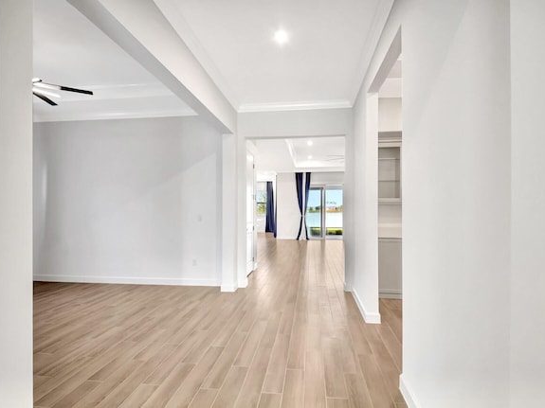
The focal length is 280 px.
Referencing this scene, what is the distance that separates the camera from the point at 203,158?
4608mm

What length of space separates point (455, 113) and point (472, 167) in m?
0.27

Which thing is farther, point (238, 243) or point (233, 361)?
point (238, 243)

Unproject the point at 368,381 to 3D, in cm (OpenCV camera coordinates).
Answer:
(69, 127, 197)

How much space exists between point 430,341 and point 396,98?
3.54 m

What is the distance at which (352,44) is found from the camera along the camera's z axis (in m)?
2.74

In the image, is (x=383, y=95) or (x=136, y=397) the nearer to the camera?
(x=136, y=397)

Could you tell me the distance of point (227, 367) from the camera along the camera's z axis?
2192 millimetres

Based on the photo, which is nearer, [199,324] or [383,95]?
[199,324]

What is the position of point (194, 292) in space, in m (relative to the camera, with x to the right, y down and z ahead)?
(-1.15, 1.33, 4.21)

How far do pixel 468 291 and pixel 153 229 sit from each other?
4.56 metres

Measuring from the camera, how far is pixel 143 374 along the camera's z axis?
2131mm

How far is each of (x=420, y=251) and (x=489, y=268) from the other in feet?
2.05

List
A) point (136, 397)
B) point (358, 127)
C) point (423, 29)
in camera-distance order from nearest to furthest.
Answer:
1. point (423, 29)
2. point (136, 397)
3. point (358, 127)

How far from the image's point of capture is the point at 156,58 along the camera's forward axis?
2140 mm

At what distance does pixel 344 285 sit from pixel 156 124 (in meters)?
3.98

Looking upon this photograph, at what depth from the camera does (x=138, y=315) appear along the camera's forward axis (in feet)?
11.0

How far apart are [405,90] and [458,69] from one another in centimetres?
71

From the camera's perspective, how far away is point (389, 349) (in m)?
2.42

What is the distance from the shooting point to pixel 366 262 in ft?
10.3

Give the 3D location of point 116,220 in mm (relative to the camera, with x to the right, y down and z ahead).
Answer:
(-2600, 268, 4770)

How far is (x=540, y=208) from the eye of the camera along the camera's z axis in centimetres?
71

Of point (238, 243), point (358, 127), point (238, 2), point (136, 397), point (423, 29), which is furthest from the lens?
point (238, 243)
